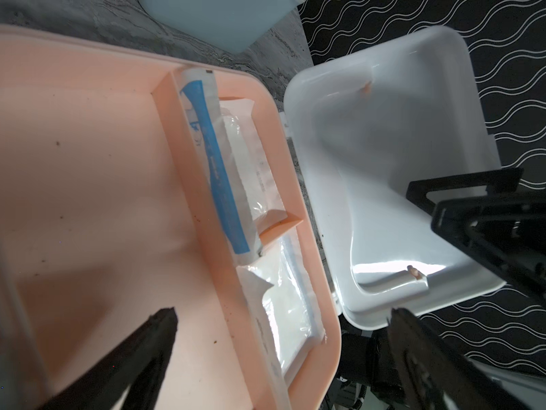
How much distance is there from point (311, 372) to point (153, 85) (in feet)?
0.664

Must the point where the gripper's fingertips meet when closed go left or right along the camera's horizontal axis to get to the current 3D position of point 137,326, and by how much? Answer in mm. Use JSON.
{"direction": "left", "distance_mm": 66}

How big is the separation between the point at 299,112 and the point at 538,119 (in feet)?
1.534

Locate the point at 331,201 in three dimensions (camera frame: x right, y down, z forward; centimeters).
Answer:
(5.9, -0.4, 23.0)

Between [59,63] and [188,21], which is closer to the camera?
[59,63]

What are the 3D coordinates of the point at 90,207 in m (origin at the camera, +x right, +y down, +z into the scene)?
(-0.078, 0.001, 0.102)

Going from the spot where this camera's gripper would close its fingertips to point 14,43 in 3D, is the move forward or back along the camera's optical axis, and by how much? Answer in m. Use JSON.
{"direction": "back", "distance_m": 0.023}

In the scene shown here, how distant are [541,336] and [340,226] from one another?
581mm

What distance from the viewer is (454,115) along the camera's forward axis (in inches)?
7.33

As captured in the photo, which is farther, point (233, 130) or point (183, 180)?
point (233, 130)

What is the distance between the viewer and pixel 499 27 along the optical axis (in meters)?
0.371

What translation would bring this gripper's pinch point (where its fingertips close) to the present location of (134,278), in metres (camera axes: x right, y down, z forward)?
(-0.069, -0.014, 0.014)

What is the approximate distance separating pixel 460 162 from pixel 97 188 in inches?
10.13

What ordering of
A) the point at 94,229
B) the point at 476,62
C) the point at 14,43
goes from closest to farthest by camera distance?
the point at 14,43, the point at 94,229, the point at 476,62

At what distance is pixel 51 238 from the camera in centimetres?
9.3

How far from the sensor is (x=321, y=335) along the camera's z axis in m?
0.186

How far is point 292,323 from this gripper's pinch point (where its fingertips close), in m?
0.090

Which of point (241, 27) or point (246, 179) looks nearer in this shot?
point (246, 179)

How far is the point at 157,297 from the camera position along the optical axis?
117 mm

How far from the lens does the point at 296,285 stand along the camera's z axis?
0.183m

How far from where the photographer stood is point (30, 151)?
9.1 cm

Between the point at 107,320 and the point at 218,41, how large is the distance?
327mm

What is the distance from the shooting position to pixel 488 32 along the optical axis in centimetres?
38.1

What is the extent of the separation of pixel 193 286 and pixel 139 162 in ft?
0.222

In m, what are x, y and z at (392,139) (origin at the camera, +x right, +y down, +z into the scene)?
(0.111, -0.057, 0.205)

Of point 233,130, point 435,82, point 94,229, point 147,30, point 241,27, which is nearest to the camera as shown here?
point 94,229

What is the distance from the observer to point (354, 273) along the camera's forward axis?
0.763ft
